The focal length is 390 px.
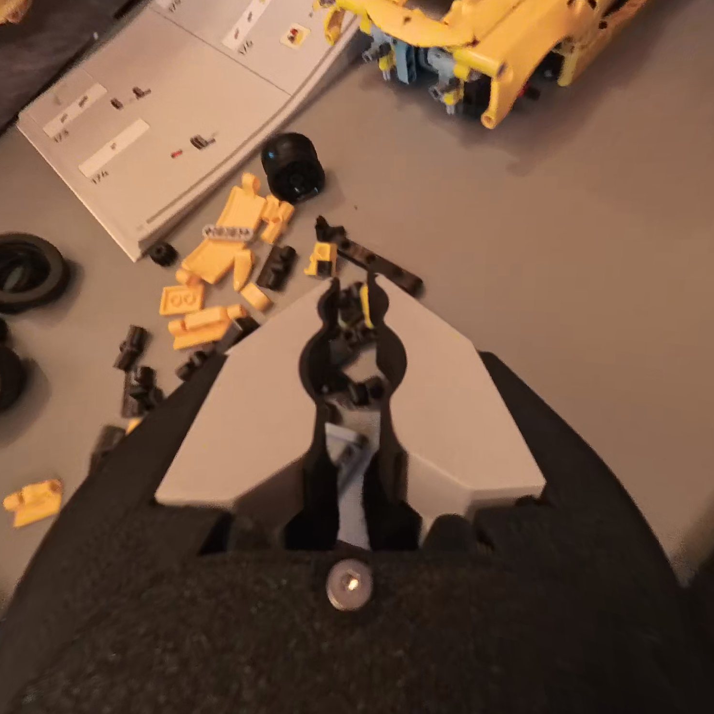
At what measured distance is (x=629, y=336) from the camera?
162 mm

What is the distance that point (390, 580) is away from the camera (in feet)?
0.176

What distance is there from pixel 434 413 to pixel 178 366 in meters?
0.163

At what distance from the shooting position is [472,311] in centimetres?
17.8

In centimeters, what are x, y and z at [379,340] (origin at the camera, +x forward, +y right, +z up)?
(11.1, 0.6, 0.5)

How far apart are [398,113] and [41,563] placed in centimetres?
24.4

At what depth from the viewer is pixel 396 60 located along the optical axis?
0.202 meters

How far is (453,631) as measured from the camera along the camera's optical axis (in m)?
0.050

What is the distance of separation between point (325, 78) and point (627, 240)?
0.648 ft

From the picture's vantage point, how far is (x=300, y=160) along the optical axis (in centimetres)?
18.6

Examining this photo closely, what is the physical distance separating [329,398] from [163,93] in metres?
0.250

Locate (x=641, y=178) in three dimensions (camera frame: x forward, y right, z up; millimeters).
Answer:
(176, 136, 86)

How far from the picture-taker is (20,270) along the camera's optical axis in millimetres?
232

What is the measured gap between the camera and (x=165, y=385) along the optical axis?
0.203 meters

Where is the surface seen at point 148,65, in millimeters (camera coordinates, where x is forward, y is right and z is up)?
(266, -155, 217)

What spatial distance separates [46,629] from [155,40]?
1.216 ft

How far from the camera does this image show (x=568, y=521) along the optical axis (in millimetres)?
64

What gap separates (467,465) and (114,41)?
0.403 meters
